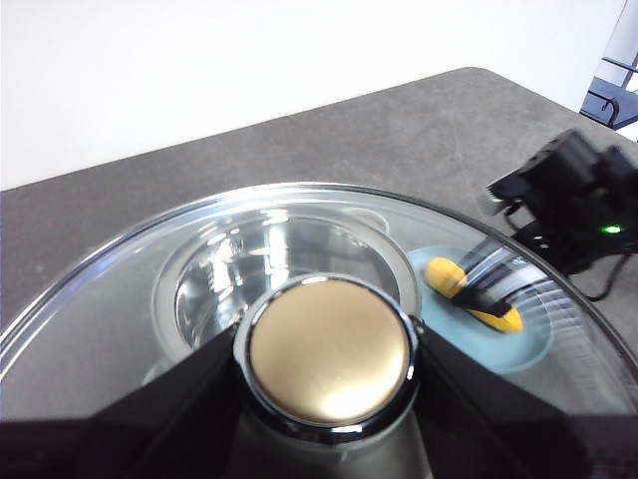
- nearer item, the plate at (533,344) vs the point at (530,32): The plate at (533,344).
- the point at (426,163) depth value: 31.6 inches.
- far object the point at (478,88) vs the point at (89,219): The point at (478,88).
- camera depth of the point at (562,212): 13.4 inches.
